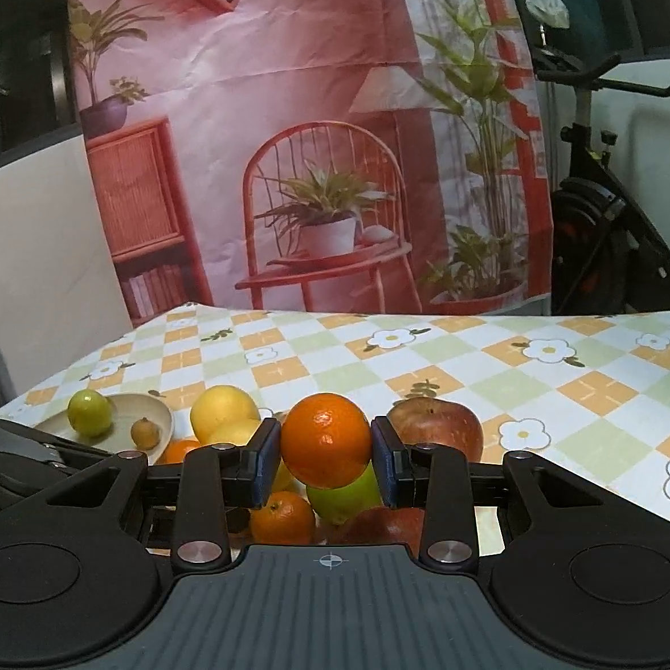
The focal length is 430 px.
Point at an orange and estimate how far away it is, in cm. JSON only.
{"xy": [324, 432], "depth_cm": 13.2}
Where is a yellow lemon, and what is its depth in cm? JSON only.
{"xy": [223, 403], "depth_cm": 31.6}
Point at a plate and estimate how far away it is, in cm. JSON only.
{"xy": [128, 406], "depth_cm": 39.7}
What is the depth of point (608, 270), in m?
1.10
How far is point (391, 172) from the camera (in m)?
1.03
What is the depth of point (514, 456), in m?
0.09
